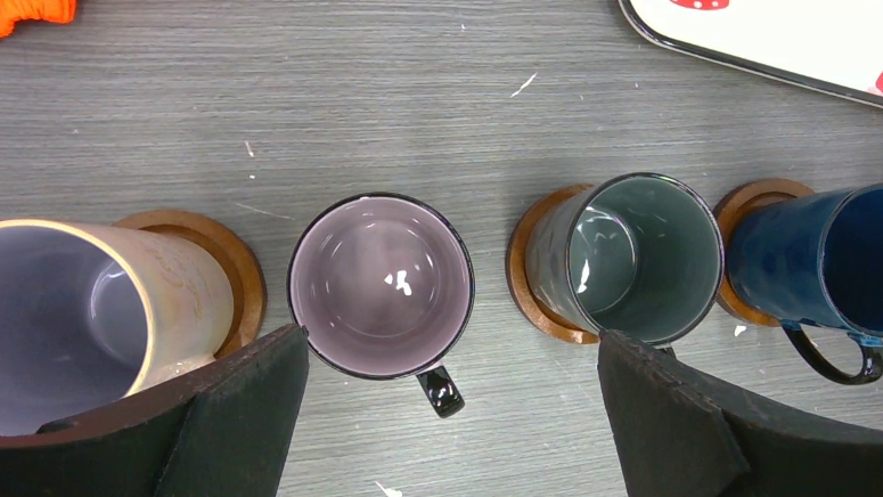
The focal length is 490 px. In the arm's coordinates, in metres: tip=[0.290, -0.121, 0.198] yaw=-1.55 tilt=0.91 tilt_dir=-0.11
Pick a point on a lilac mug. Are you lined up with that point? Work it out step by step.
Lilac mug: pixel (381, 270)
Where the gripper would land if lowered straight down: (411, 310)
Gap right in the image ≈ -0.019 m
Gap up in the image ≈ 0.025 m
Image right, in the arm's axes = (cos(yaw), sin(yaw)) = (cos(-1.55), sin(-1.55)) = (0.021, -1.000)
Image up, in the arm's axes = (-sin(yaw), cos(yaw)) = (1.000, 0.021)
Move = gap right × image right + gap up × image up = -0.019 × (0.021, -1.000) + 0.025 × (1.000, 0.021) = (0.025, 0.020) m
New position = tip + move = (0.290, -0.121) + (0.025, 0.020) = (0.315, -0.101) m
Distance to move = √(0.025² + 0.020²) = 0.032 m
Lined up (within 0.02 m)? 0.032 ≥ 0.02, so no
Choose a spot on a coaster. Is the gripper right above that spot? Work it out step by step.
Coaster: pixel (184, 225)
Where the gripper would land if lowered straight down: (411, 310)
Gap right in the image ≈ -0.137 m
Gap up in the image ≈ 0.052 m
Image right, in the arm's axes = (cos(yaw), sin(yaw)) = (cos(-1.55), sin(-1.55)) = (0.021, -1.000)
Image up, in the arm's axes = (-sin(yaw), cos(yaw)) = (1.000, 0.021)
Move = gap right × image right + gap up × image up = -0.137 × (0.021, -1.000) + 0.052 × (1.000, 0.021) = (0.049, 0.138) m
New position = tip + move = (0.290, -0.121) + (0.049, 0.138) = (0.339, 0.017) m
Distance to move = √(0.049² + 0.138²) = 0.146 m
Lined up (within 0.02 m)? 0.146 ≥ 0.02, so no
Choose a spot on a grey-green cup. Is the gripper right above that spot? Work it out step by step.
Grey-green cup: pixel (626, 257)
Where the gripper would land if lowered straight down: (411, 310)
Gap right in the image ≈ 0.148 m
Gap up in the image ≈ 0.036 m
Image right, in the arm's axes = (cos(yaw), sin(yaw)) = (cos(-1.55), sin(-1.55)) = (0.021, -1.000)
Image up, in the arm's axes = (-sin(yaw), cos(yaw)) = (1.000, 0.021)
Move = gap right × image right + gap up × image up = 0.148 × (0.021, -1.000) + 0.036 × (1.000, 0.021) = (0.039, -0.147) m
New position = tip + move = (0.290, -0.121) + (0.039, -0.147) = (0.329, -0.268) m
Distance to move = √(0.039² + (-0.147)²) = 0.152 m
Lined up (within 0.02 m)? 0.152 ≥ 0.02, so no
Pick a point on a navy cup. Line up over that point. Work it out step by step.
Navy cup: pixel (834, 259)
Where the gripper would land if lowered straight down: (411, 310)
Gap right in the image ≈ 0.299 m
Gap up in the image ≈ 0.035 m
Image right, in the arm's axes = (cos(yaw), sin(yaw)) = (cos(-1.55), sin(-1.55)) = (0.021, -1.000)
Image up, in the arm's axes = (-sin(yaw), cos(yaw)) = (1.000, 0.021)
Move = gap right × image right + gap up × image up = 0.299 × (0.021, -1.000) + 0.035 × (1.000, 0.021) = (0.041, -0.298) m
New position = tip + move = (0.290, -0.121) + (0.041, -0.298) = (0.331, -0.419) m
Distance to move = √(0.041² + (-0.298)²) = 0.301 m
Lined up before the move (within 0.02 m)? 0.301 ≥ 0.02, so no
